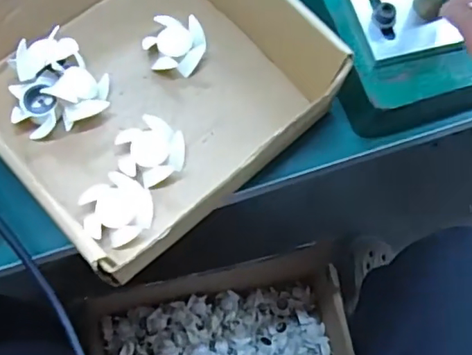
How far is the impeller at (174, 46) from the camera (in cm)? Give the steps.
Edge pixels: (141, 45), (206, 45)
Actual size: about 4.7 cm
Size in pixels = 206 - 141 = 65 px
Focal length: about 540 px
Depth = focal length * actual size / size in pixels = 540 * 4.7 / 65 = 39.0 cm
